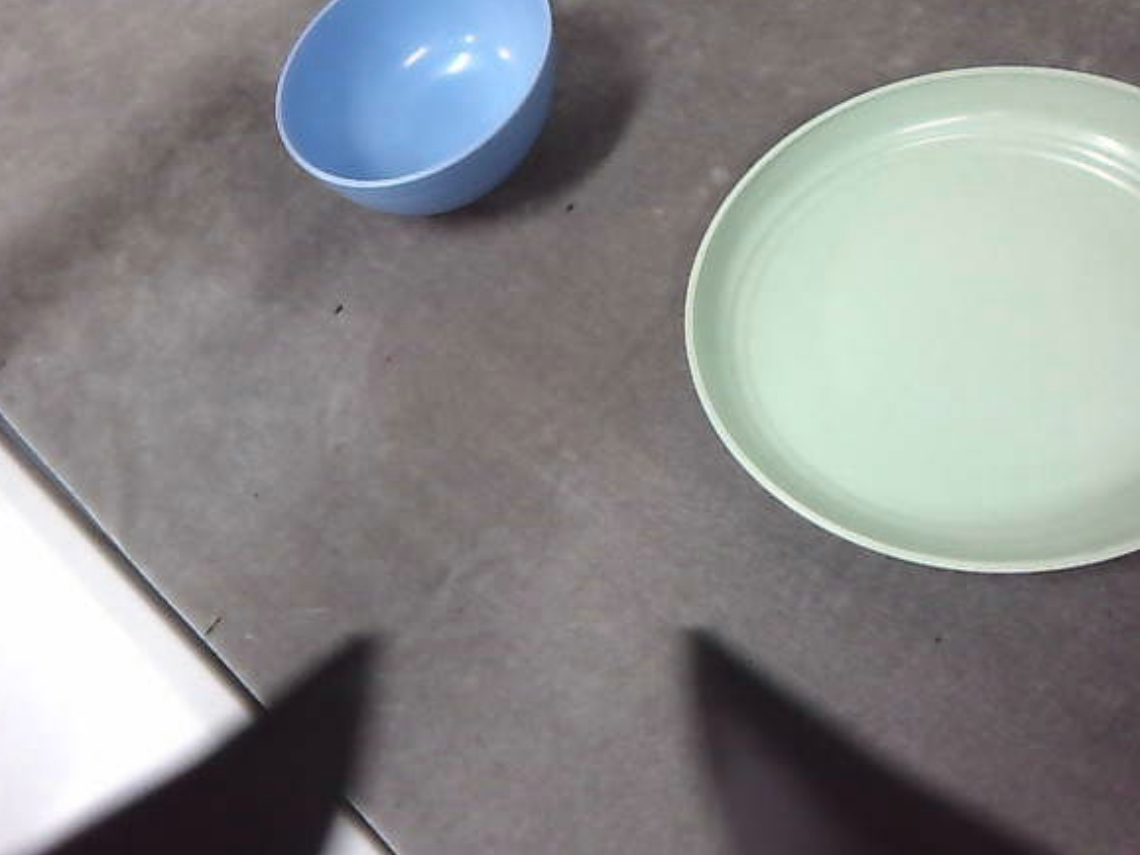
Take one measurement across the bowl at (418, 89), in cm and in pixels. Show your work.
Real size ≈ 13.3 cm
Opposite edges: (276, 96), (552, 96)
Apparent size = 552 − 276 = 276 px
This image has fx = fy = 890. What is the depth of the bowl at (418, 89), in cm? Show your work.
Depth = focal length × real size ÷ apparent size = 890 × 13.3 ÷ 276 = 42.9 cm
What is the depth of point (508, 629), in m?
0.344
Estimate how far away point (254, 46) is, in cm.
53.1
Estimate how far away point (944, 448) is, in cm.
31.6
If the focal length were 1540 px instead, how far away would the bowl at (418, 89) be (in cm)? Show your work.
Depth = focal length × real size ÷ apparent size = 1540 × 13.3 ÷ 276 = 74.2 cm
